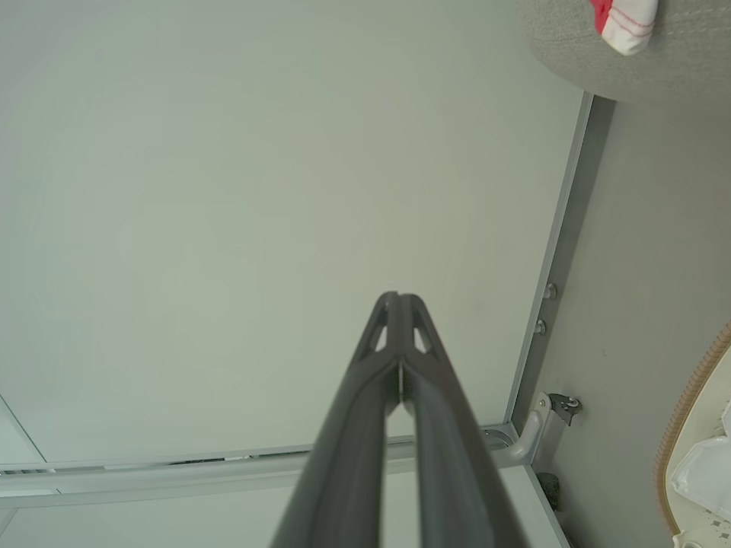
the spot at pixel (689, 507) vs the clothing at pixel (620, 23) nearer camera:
the clothing at pixel (620, 23)
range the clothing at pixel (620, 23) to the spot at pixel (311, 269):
630 mm
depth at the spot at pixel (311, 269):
761 mm
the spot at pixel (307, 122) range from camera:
647 mm
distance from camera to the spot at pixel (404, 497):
803 mm
